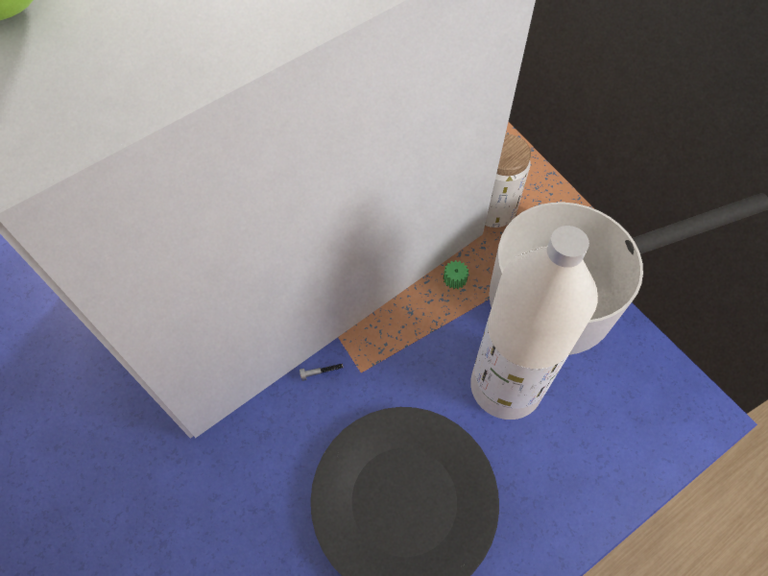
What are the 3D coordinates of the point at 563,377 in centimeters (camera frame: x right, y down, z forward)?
(22.0, 11.0, 77.3)

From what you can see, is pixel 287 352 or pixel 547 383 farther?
pixel 287 352

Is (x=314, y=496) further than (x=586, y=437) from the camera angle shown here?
No

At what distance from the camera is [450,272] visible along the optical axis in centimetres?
82.3

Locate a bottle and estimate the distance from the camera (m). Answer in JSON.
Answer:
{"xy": [534, 324], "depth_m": 0.545}

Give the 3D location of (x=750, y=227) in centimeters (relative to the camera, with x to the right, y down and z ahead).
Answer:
(56.1, -9.3, 96.2)

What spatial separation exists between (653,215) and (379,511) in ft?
2.471

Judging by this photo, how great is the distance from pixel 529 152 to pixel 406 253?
0.671ft

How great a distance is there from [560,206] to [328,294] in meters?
0.317

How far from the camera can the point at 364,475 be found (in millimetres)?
711

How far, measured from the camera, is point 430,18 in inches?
19.24

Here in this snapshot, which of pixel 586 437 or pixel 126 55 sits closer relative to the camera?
pixel 126 55

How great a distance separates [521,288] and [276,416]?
1.176 ft

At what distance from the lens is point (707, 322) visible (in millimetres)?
1150

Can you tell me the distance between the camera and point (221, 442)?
735 millimetres

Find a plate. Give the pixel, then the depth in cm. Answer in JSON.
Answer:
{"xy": [404, 497], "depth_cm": 69.8}

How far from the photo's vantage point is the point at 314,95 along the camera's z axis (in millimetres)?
464

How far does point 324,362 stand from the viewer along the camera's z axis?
0.785m

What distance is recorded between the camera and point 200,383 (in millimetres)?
654
